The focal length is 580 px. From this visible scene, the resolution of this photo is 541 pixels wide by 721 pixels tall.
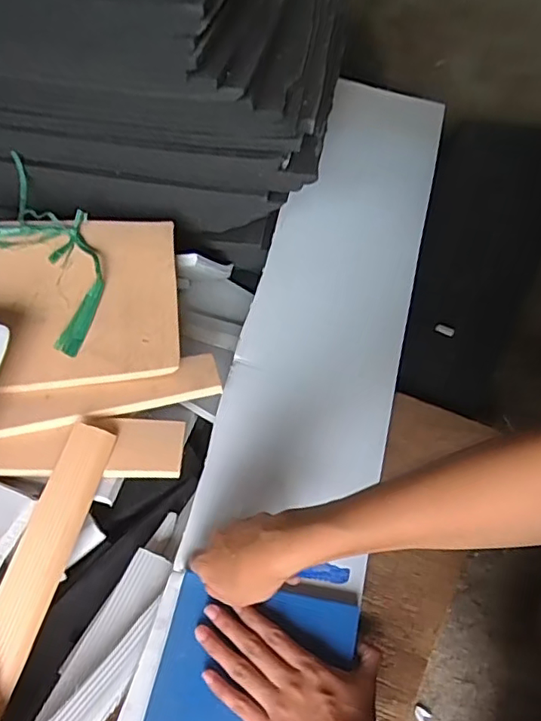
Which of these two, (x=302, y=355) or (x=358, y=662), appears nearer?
(x=358, y=662)

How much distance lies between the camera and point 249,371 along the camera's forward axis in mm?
590

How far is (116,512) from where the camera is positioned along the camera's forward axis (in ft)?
1.91

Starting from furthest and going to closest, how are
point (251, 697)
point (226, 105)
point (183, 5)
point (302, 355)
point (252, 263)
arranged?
point (252, 263) → point (302, 355) → point (226, 105) → point (183, 5) → point (251, 697)

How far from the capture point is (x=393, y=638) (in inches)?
18.67

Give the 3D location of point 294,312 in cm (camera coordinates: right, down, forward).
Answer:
(2.7, -4.7, 63.3)

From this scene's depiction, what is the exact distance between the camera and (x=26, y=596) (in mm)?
470

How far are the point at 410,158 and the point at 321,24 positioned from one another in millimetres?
211

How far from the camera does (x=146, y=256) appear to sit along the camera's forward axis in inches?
23.25

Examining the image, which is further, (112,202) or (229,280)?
(229,280)

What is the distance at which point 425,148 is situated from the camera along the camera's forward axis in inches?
31.02

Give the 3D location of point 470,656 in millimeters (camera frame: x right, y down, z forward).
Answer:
(195, 290, 522)

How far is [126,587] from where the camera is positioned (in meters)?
0.49

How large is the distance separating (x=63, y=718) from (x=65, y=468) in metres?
0.20

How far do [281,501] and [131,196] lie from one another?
13.83 inches

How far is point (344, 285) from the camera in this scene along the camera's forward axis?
65.4cm

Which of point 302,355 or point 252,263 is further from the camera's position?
point 252,263

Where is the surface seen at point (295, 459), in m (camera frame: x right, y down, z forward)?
(0.025, 0.100, 0.560)

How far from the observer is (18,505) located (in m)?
0.48

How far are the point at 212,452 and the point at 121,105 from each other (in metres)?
0.32

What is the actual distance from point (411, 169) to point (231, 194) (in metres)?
0.27

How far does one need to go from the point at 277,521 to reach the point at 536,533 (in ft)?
0.54

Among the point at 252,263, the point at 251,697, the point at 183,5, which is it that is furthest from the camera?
the point at 252,263
